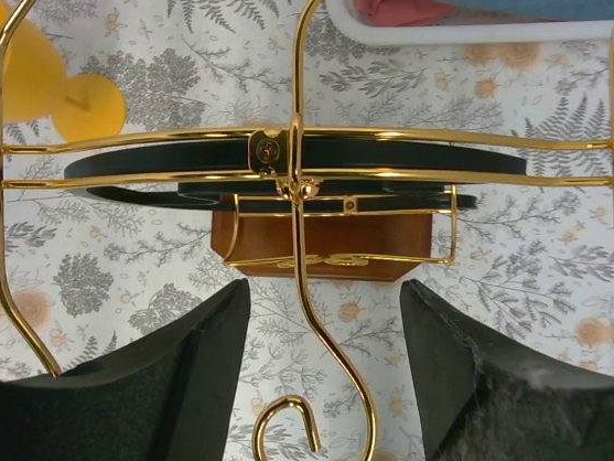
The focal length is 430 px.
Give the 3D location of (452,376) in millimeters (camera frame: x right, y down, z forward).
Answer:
(29, 29, 85)

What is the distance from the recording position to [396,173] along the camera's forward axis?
0.146 metres

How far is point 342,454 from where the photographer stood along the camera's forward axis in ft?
1.428

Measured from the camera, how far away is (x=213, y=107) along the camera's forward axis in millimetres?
435

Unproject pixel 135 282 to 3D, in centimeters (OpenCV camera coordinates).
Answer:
(-17.2, 5.2, 43.9)

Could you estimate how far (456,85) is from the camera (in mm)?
429

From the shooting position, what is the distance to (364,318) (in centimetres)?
43.3

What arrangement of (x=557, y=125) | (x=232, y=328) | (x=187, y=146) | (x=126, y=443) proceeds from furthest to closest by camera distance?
(x=557, y=125) → (x=187, y=146) → (x=232, y=328) → (x=126, y=443)

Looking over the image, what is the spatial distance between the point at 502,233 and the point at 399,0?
24.3 cm

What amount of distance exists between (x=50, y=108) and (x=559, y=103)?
46.4cm

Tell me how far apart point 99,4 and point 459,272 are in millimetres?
452

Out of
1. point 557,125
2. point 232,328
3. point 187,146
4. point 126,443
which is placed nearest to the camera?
point 126,443

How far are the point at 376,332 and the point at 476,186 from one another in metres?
0.179

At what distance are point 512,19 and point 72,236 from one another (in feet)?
1.554

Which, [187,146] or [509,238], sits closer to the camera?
[187,146]

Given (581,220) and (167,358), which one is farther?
(581,220)

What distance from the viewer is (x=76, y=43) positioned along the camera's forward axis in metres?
0.439

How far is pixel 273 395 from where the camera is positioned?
0.436 meters

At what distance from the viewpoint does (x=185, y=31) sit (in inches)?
17.15

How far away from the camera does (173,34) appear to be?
43.6cm

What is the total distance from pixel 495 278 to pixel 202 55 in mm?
372

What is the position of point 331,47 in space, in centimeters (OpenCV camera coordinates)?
(2.5, -18.4, 43.2)

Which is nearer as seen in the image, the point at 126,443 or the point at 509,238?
the point at 126,443
